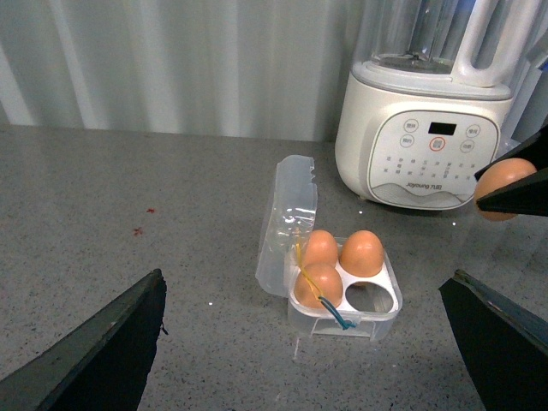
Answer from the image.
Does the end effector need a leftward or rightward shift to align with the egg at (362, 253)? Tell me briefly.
Should be right.

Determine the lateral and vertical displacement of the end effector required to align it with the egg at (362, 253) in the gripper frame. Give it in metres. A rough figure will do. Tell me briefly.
Go 0.07 m to the right and 0.12 m down.

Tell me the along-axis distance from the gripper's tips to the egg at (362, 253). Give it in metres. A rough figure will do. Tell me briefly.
The egg at (362, 253) is 0.18 m ahead.

